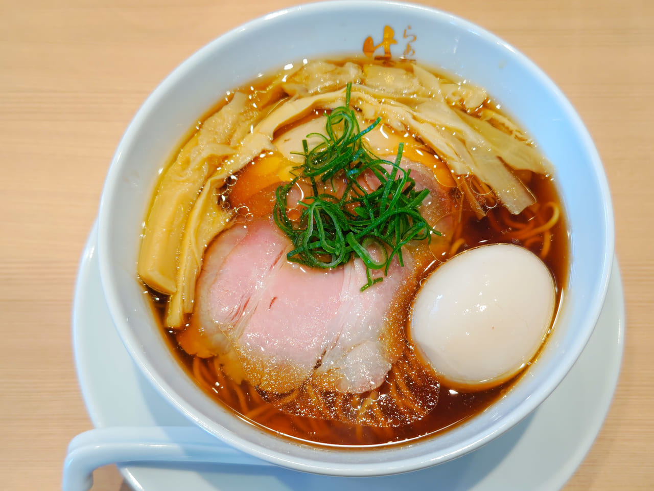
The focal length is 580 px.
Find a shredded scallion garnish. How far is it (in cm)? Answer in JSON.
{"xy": [353, 203], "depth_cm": 22.2}
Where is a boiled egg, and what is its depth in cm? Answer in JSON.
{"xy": [483, 315], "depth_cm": 19.7}
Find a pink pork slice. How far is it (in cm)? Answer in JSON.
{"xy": [294, 312], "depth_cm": 21.0}
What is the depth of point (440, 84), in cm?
23.9
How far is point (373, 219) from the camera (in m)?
0.21
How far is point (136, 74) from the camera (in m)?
0.29
